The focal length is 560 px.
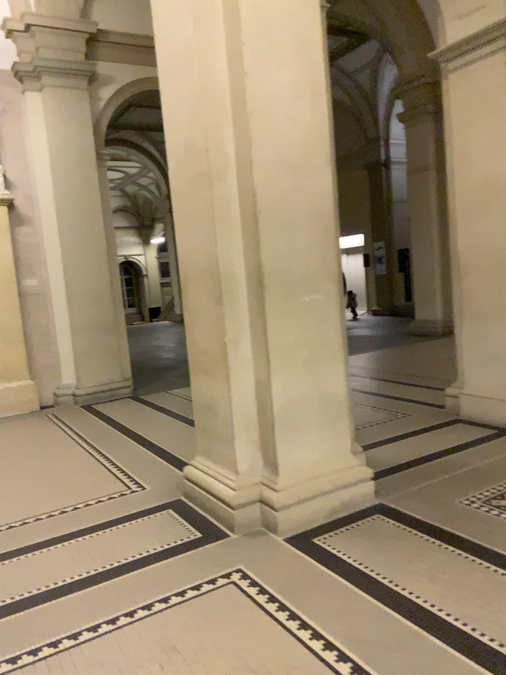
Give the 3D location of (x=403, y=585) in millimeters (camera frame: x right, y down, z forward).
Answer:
(664, 1119, 2445)

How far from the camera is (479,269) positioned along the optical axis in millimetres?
4695

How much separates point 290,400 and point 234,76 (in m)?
1.81

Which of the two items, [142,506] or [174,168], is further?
[142,506]

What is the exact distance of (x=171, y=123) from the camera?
128 inches

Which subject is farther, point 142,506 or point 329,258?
point 142,506

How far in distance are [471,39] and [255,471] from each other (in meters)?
3.76

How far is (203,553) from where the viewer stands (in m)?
2.90

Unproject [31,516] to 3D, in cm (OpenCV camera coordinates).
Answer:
(-140, 118, 354)

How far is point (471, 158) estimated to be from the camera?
4.60 meters

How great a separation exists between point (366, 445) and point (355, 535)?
146 centimetres

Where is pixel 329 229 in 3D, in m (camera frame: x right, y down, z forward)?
(0.46, -0.59, 3.28)

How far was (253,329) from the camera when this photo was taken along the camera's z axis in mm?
3162

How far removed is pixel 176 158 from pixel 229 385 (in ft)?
4.45

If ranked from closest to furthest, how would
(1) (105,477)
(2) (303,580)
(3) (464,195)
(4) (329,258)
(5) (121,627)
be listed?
(5) (121,627)
(2) (303,580)
(4) (329,258)
(1) (105,477)
(3) (464,195)

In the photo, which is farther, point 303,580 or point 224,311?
point 224,311

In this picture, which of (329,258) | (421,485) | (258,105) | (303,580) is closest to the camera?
(303,580)

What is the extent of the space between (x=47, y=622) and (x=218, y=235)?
206 centimetres

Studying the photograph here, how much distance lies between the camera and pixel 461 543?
2.77 m

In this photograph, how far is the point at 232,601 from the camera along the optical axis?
246 cm

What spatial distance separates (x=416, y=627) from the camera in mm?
2162

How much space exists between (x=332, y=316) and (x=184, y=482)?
5.26 ft

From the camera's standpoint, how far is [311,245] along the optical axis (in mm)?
3195
